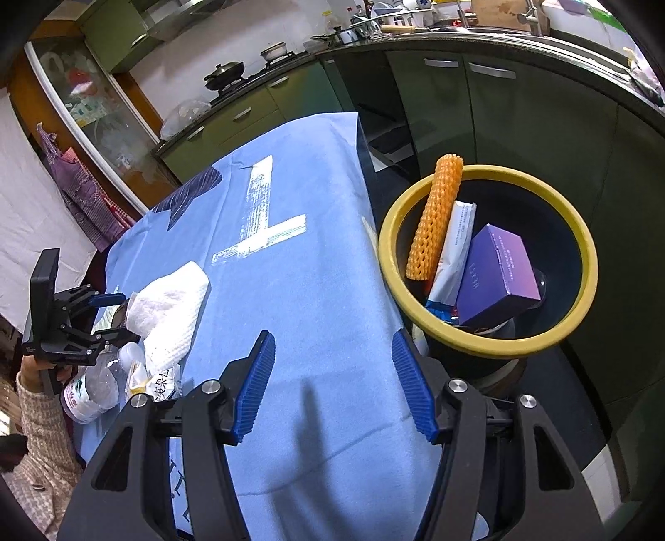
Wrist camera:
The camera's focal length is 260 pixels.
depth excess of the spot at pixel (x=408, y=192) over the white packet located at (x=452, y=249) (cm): 4.1
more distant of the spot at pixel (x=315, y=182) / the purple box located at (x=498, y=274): spot at pixel (x=315, y=182)
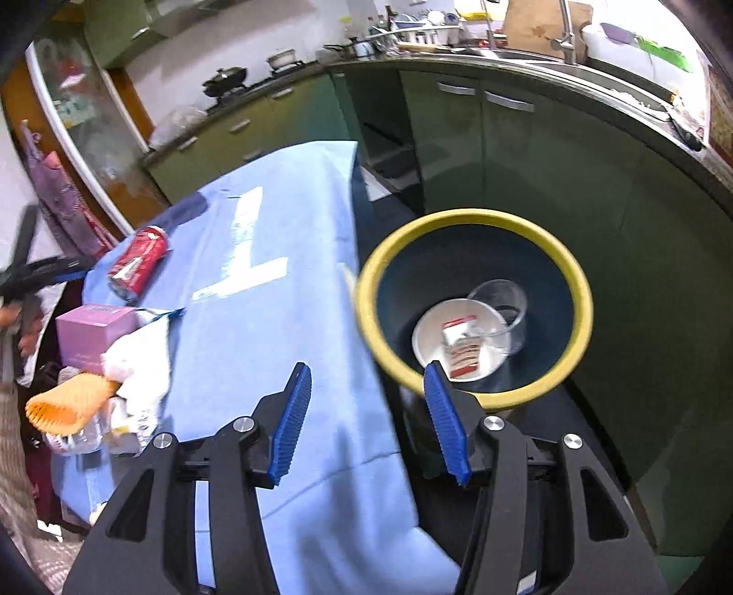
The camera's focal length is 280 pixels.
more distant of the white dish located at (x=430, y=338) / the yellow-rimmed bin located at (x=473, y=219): white dish
